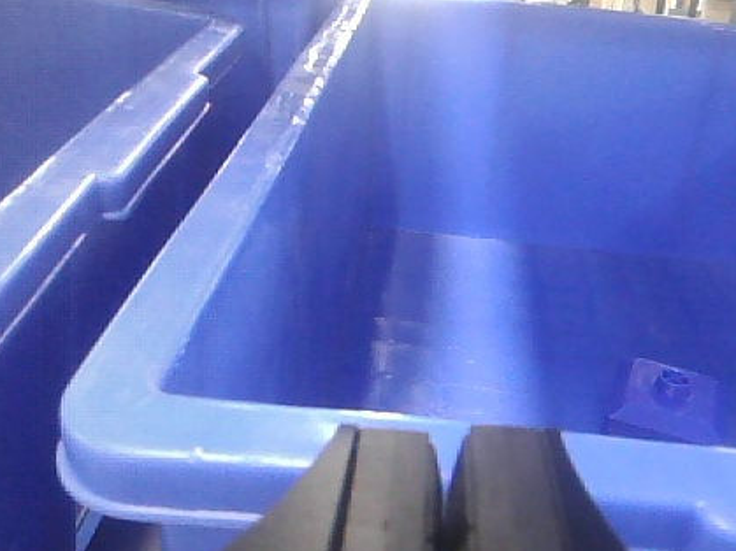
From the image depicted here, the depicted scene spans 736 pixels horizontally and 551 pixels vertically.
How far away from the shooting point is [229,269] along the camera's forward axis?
0.718 ft

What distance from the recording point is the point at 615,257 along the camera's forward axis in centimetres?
60.9

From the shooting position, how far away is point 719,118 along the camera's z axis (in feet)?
1.867

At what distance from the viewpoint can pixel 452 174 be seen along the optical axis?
0.605 meters

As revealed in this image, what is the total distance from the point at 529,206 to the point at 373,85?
144 mm

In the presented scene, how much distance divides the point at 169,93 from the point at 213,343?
0.536 ft

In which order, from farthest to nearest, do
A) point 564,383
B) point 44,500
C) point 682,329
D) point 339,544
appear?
point 682,329 → point 564,383 → point 44,500 → point 339,544

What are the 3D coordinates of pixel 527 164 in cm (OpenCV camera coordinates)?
(11.0, -7.7, 59.6)

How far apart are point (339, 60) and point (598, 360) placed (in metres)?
0.225

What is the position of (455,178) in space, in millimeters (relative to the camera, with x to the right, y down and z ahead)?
(61, -68, 606)

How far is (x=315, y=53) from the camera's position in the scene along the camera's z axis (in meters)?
0.404

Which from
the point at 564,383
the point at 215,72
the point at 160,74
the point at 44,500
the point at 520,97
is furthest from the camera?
the point at 520,97

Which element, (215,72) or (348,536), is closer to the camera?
(348,536)

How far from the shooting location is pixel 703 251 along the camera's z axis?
61.0cm

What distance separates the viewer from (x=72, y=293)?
0.248 metres

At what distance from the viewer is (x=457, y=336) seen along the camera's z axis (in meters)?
0.507

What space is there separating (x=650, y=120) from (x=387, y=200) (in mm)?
187

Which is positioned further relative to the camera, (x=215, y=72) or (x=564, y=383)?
(x=564, y=383)

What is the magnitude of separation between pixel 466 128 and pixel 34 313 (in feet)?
1.350

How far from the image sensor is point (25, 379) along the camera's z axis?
0.224m

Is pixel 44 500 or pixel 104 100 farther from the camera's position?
pixel 104 100

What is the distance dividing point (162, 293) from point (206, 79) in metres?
0.192

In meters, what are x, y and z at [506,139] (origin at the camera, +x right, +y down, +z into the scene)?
(0.095, -0.093, 0.590)
